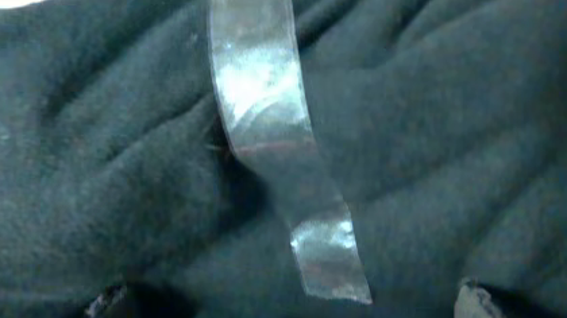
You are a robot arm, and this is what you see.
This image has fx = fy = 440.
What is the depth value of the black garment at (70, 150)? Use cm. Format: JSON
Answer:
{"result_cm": 10.1}
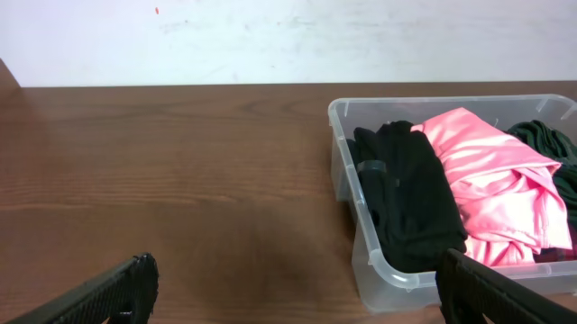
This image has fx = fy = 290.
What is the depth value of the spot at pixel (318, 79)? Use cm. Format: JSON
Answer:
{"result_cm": 69.8}
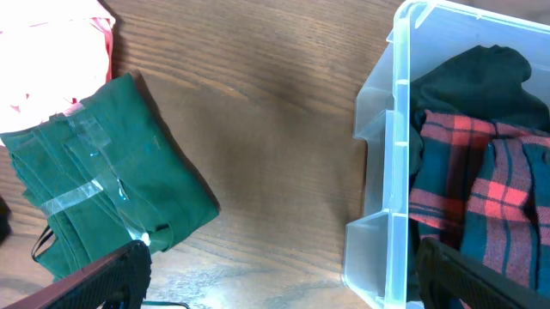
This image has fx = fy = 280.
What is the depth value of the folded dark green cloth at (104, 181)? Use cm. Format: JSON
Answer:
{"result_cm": 24.6}
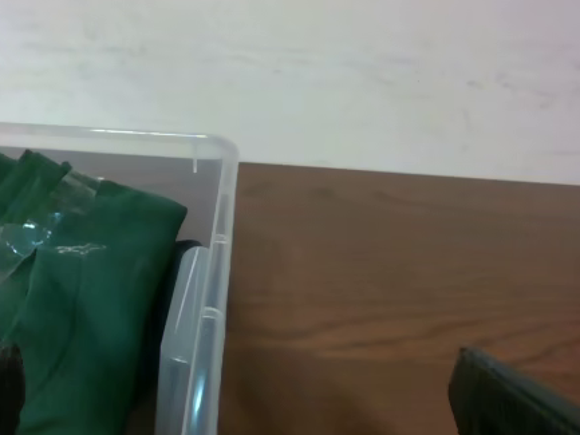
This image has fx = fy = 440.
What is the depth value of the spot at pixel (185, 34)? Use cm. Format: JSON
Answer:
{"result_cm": 50.4}
